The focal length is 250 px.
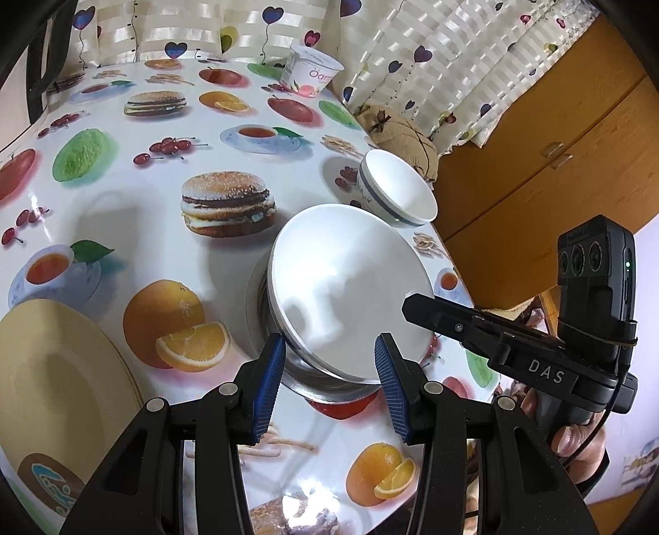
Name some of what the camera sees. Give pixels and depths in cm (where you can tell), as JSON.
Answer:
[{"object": "pale yellow plate", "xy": [54, 383]}, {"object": "glossy oilcloth table", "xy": [124, 231], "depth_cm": 15.9}, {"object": "shallow white ceramic bowl", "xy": [350, 288], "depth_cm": 18.7}]

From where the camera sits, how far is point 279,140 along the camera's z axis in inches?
11.84

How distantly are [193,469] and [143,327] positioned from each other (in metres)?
0.107

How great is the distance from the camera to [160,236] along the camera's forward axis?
17.5 cm

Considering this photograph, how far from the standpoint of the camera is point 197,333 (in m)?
0.163

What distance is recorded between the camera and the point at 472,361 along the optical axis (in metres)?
0.299

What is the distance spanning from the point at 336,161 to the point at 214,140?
0.570 feet

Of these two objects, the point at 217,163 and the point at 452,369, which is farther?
the point at 452,369

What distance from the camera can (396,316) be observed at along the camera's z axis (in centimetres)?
17.6

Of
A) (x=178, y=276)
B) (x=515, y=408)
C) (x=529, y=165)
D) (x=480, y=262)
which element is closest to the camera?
(x=515, y=408)

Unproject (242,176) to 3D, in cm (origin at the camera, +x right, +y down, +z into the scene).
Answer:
(-9.0, -10.6, 24.4)

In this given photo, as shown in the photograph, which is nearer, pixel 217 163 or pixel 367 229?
pixel 367 229

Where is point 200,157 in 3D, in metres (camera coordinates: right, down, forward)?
(-0.137, -0.130, 0.228)

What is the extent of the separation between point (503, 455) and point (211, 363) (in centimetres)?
17.5

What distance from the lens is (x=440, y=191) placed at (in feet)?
3.274

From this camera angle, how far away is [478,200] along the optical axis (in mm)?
875

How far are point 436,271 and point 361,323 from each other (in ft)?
0.688

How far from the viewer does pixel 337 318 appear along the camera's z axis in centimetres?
17.7
